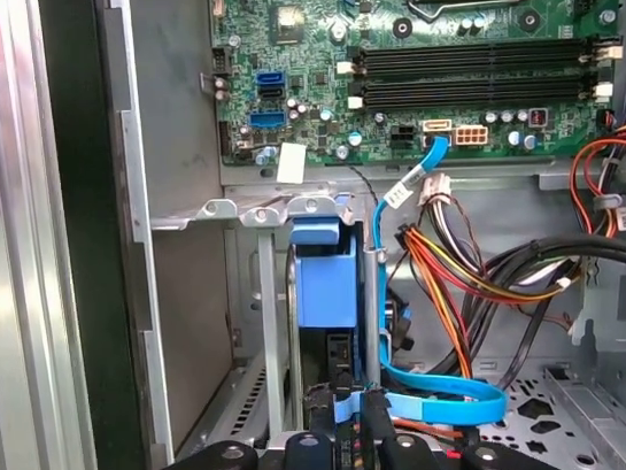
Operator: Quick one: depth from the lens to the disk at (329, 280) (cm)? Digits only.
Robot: 16.5
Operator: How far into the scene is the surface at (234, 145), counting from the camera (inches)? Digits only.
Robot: 11.9
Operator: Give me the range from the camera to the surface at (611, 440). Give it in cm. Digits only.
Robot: 23.8
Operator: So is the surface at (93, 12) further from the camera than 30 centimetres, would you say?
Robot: no
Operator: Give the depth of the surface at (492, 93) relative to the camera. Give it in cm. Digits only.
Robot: 27.5
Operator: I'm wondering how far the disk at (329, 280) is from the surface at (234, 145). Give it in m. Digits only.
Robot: 0.168
